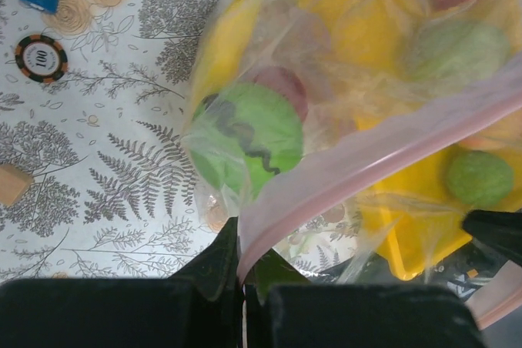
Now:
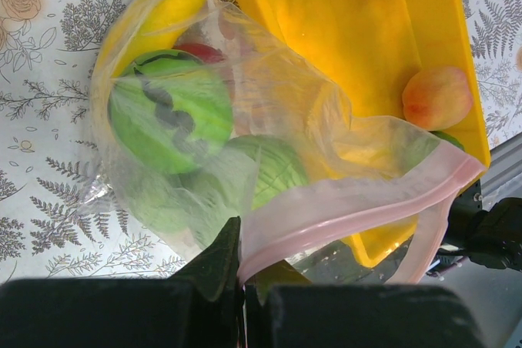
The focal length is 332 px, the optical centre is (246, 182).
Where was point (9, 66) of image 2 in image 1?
[89, 46]
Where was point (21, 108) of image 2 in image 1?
[94, 86]
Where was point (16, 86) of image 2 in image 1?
[92, 65]
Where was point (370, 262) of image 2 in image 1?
[406, 274]
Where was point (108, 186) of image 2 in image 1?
[160, 168]
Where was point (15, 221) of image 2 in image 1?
[73, 189]
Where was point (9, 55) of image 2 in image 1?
[91, 36]
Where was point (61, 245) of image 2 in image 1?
[110, 218]
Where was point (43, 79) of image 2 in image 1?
[116, 61]
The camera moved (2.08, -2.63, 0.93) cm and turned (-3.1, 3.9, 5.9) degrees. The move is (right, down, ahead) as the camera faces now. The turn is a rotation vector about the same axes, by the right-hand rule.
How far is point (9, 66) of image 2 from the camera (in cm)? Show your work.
Match in image 1: (89, 46)
Lens distortion: small
With the camera's turn undone = (89, 46) rotated by (3.1, -3.9, -5.9) degrees = (41, 38)
Disparity in x = 41 - 9 = 32 px
Pixels from centre = 41 - 246 = -205 px
Depth = (focal length × move right - pixels from centre × move ahead) / disparity = (332 × 2.08 - (-205) × 0.93) / 32 = (690.56 - (-190.65)) / 32 = 881.21 / 32 = 27.5 cm
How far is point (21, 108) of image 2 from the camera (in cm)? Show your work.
Match in image 1: (94, 86)
Lens distortion: small
With the camera's turn undone = (94, 86) rotated by (3.1, -3.9, -5.9) degrees = (52, 81)
Disparity in x = 52 - 21 = 31 px
Pixels from centre = 52 - 246 = -194 px
Depth = (focal length × move right - pixels from centre × move ahead) / disparity = (332 × 2.08 - (-194) × 0.93) / 31 = (690.56 - (-180.42)) / 31 = 870.98 / 31 = 28.1 cm
